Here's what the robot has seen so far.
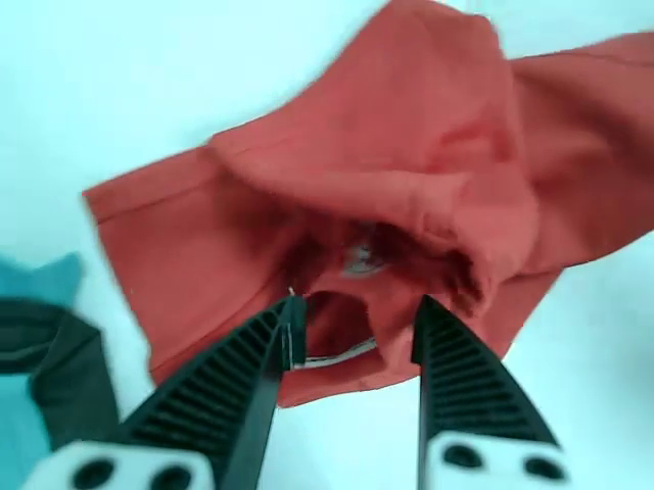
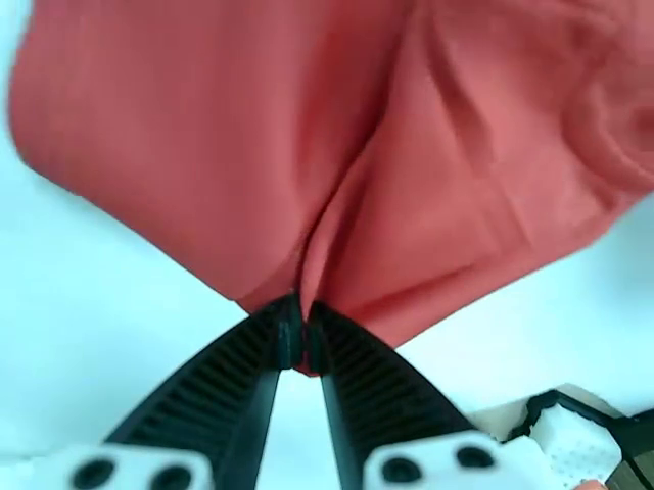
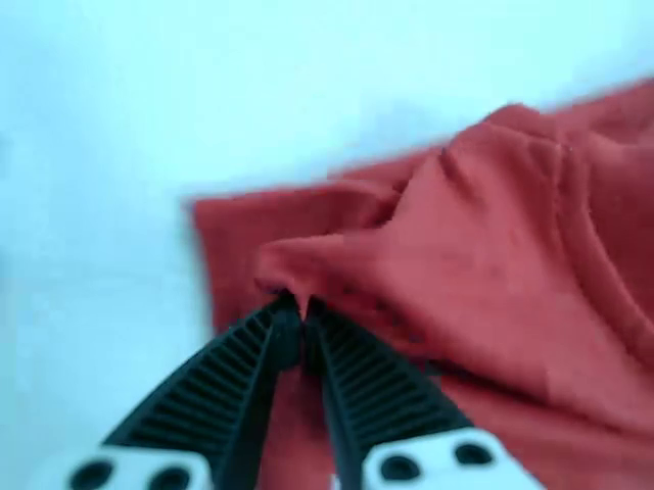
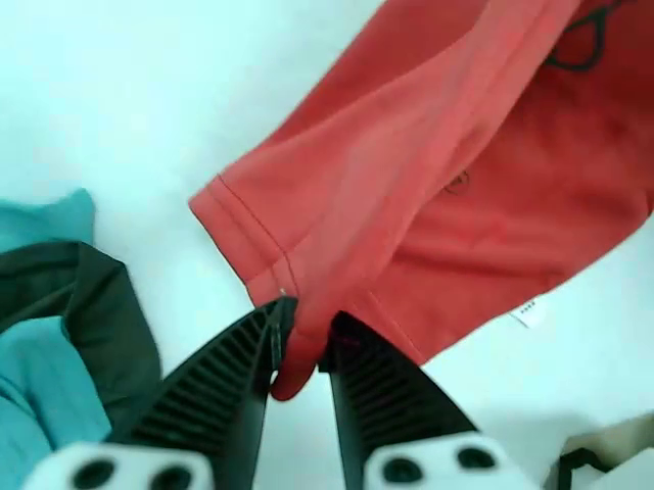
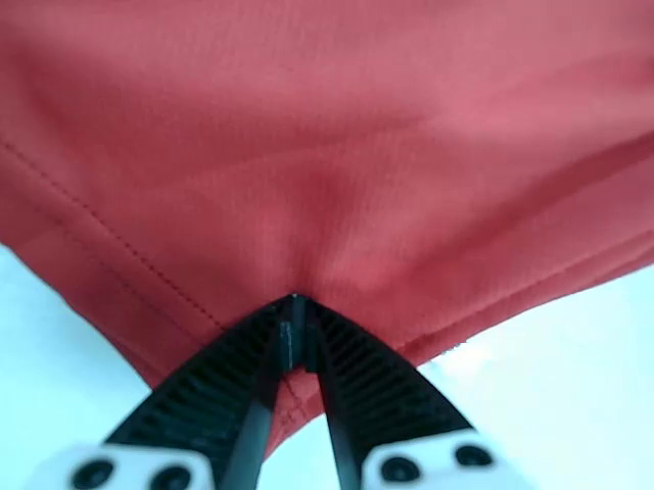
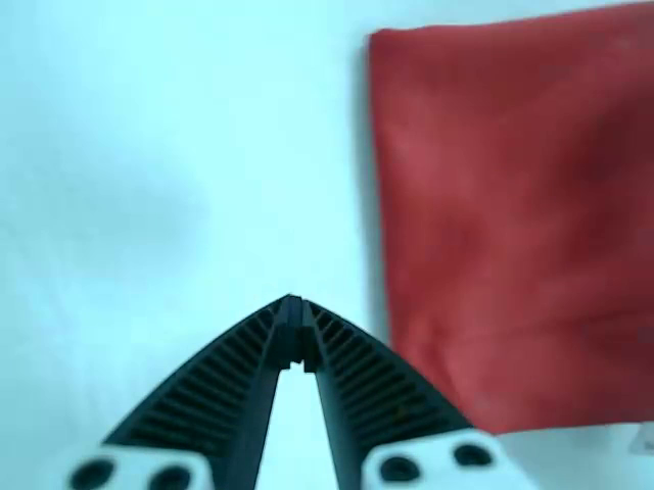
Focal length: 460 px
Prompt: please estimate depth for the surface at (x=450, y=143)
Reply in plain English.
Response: The surface at (x=450, y=143) sits about 17.8 cm away.

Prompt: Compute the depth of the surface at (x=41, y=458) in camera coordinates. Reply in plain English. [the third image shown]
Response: It's 18.2 cm away.

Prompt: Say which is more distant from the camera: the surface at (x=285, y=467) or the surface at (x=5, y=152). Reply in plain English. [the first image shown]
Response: My answer is the surface at (x=285, y=467).

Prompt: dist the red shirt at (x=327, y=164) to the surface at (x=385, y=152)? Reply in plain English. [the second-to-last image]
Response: Around 1.6 cm, point to point.

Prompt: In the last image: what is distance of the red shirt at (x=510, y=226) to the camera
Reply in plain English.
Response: Roughly 18.3 cm.

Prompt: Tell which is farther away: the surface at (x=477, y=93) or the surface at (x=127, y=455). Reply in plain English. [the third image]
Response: It would be the surface at (x=477, y=93).

